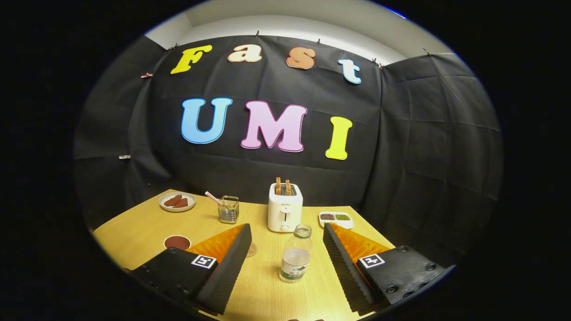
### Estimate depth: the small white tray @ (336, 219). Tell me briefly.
56.9 cm.

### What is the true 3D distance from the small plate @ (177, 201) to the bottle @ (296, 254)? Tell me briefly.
Around 62.9 cm.

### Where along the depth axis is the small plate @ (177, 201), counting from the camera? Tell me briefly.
The small plate @ (177, 201) sits about 54.5 cm away.

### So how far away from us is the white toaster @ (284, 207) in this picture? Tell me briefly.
Maybe 45.9 cm.

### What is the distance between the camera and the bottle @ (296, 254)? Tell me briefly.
21.3 cm.

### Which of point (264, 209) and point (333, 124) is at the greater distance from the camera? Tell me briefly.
The farther one is point (333, 124).

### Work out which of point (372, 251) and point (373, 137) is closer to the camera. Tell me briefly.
point (372, 251)

